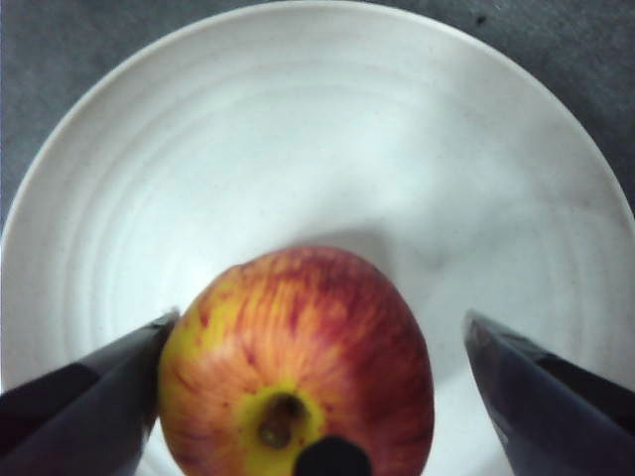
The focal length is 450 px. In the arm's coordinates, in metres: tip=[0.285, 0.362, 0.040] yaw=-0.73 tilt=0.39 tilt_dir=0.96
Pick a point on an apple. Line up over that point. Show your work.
Apple: pixel (297, 358)
Where the gripper would land: (325, 323)
Offset right in the image ≈ -0.004 m
Offset up in the image ≈ 0.000 m
Image right, in the arm's axes = (cos(yaw), sin(yaw)) = (cos(-0.73), sin(-0.73)) = (0.745, -0.667)
Image up, in the arm's axes = (-sin(yaw), cos(yaw)) = (0.667, 0.745)
Move = offset right * image right + offset up * image up = -0.004 * (0.745, -0.667) + 0.000 * (0.667, 0.745) = (-0.003, 0.003) m
Target = tip + move = (0.285, 0.362) + (-0.003, 0.003) = (0.282, 0.365) m
Distance to move = sqrt((-0.003)^2 + 0.003^2) = 0.004 m
Lined up before moving (within 0.02 m)? 0.004 < 0.02, so yes
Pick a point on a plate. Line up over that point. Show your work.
Plate: pixel (297, 120)
Where the gripper would land: (325, 323)
Offset right in the image ≈ -0.012 m
Offset up in the image ≈ 0.066 m
Image right, in the arm's axes = (cos(yaw), sin(yaw)) = (cos(-0.73), sin(-0.73)) = (0.745, -0.667)
Image up, in the arm's axes = (-sin(yaw), cos(yaw)) = (0.667, 0.745)
Move = offset right * image right + offset up * image up = -0.012 * (0.745, -0.667) + 0.066 * (0.667, 0.745) = (0.035, 0.057) m
Target = tip + move = (0.285, 0.362) + (0.035, 0.057) = (0.320, 0.419) m
Distance to move = sqrt(0.035^2 + 0.057^2) = 0.067 m
Lined up before moving (within 0.02 m)? 0.067 >= 0.02, so no
